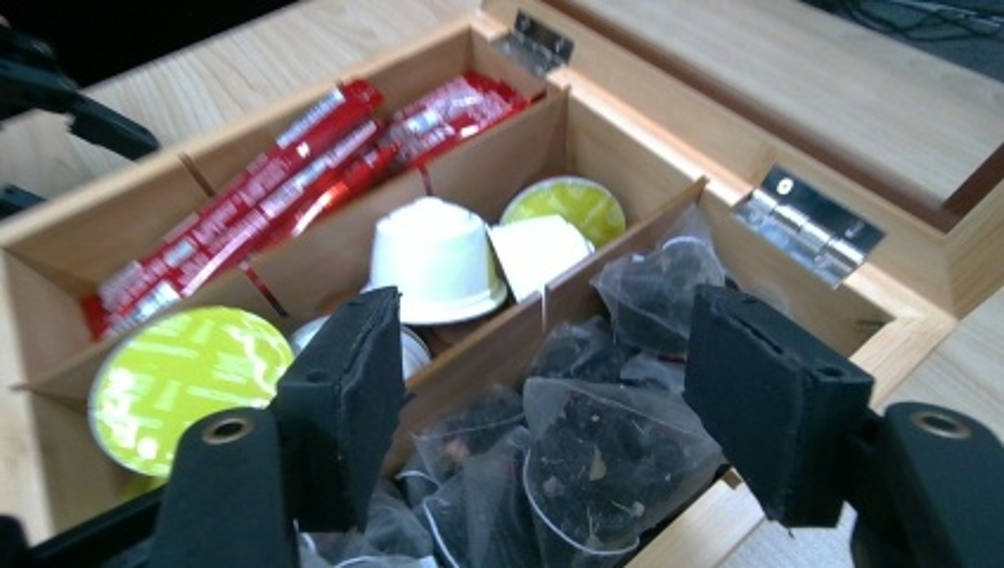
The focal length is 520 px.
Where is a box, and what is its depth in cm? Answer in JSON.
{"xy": [628, 124], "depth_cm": 19.2}
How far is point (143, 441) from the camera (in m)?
0.139
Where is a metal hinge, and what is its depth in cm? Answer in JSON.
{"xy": [803, 223], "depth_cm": 16.0}
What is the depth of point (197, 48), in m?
0.391
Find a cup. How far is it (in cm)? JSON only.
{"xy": [434, 259], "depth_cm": 16.8}
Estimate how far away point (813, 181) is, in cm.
15.7
